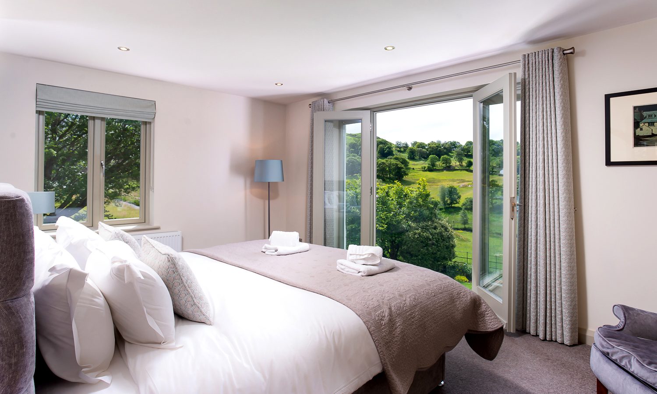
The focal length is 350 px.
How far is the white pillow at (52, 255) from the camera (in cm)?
130.0
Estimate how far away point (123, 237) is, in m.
1.954
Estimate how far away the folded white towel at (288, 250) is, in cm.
277.7
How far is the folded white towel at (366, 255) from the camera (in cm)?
226.4
